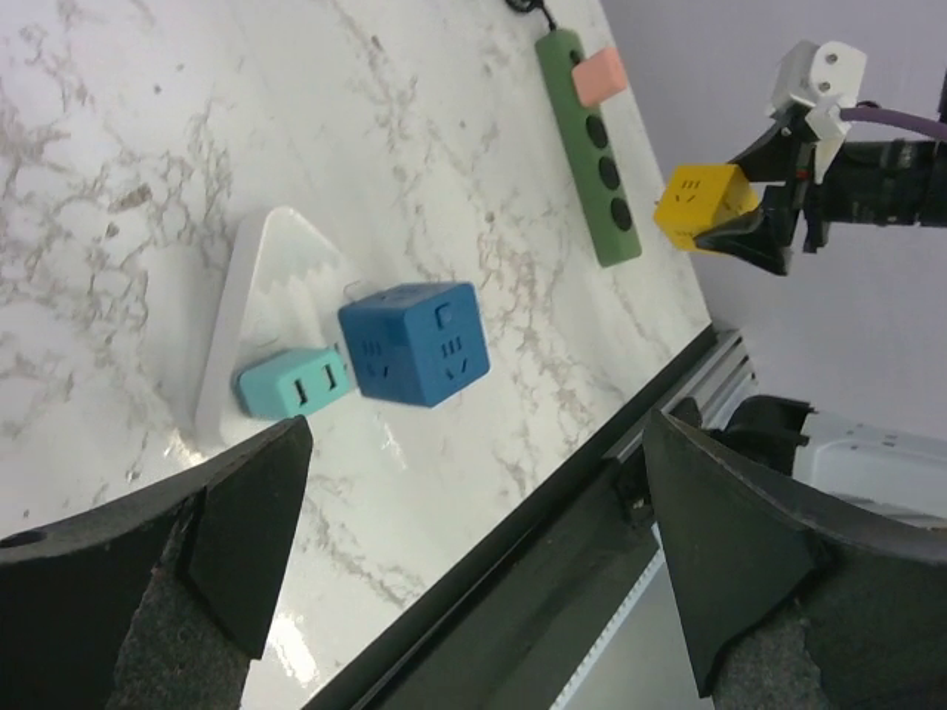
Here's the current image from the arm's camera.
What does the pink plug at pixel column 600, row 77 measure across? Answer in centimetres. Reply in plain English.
A gripper closing on the pink plug at pixel column 600, row 77 needs an opening of about 5.1 centimetres.

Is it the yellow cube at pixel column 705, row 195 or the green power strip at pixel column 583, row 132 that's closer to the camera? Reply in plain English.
Between the yellow cube at pixel column 705, row 195 and the green power strip at pixel column 583, row 132, the one closer to the camera is the yellow cube.

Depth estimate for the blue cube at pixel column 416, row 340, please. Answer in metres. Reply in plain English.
Along the camera's viewing axis, the blue cube at pixel column 416, row 340 is 0.314 metres out.

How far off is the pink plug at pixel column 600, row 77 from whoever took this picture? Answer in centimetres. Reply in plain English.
The pink plug at pixel column 600, row 77 has a depth from the camera of 56.7 centimetres.

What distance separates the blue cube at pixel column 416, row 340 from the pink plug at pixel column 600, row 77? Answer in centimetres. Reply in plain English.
Measured in 3D, the distance from the blue cube at pixel column 416, row 340 to the pink plug at pixel column 600, row 77 is 39.8 centimetres.

